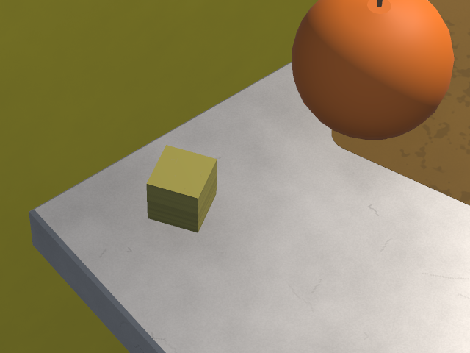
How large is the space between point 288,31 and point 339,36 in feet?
1.25

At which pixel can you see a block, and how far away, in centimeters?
(181, 188), 72.1 centimeters

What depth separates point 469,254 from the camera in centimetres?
73.2

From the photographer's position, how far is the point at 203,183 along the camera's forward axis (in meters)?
0.72

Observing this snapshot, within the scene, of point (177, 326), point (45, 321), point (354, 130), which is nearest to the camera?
point (177, 326)

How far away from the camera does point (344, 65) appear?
0.73 meters

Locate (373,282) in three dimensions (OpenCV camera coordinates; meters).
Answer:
(0.063, 0.048, 0.720)

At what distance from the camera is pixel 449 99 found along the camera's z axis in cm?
79.5

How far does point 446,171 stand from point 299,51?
0.09 metres

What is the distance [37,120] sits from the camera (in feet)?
3.23

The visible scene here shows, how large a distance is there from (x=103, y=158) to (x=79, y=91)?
0.08 m

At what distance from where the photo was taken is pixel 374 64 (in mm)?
724

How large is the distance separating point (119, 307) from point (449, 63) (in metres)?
0.19

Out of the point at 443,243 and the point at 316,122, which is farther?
the point at 316,122

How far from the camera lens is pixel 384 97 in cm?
72.8

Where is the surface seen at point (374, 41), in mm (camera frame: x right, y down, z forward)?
(64, -62, 725)

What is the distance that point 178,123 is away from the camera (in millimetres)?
1088

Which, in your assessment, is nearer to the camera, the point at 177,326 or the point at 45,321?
the point at 177,326
